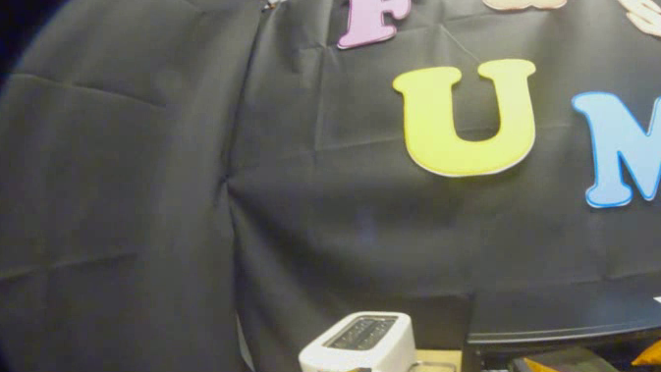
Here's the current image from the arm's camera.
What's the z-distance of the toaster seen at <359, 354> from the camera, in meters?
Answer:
That's 0.381 meters.
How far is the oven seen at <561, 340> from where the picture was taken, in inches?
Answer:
Depth: 9.6 inches.
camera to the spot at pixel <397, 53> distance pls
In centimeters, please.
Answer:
It's about 78.4 centimeters away.
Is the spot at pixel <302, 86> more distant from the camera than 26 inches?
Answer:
yes
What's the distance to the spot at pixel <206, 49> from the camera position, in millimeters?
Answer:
That's 884 millimeters.
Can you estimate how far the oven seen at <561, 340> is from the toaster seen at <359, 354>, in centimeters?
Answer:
I get 27.2 centimeters.
